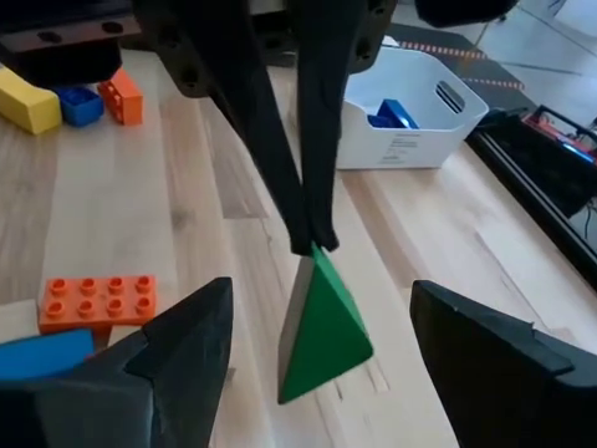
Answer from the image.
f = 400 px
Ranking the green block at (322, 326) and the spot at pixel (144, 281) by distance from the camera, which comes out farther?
The spot at pixel (144, 281).
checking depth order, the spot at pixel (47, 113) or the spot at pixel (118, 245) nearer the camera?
The spot at pixel (118, 245).
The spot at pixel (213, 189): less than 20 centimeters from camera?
No.
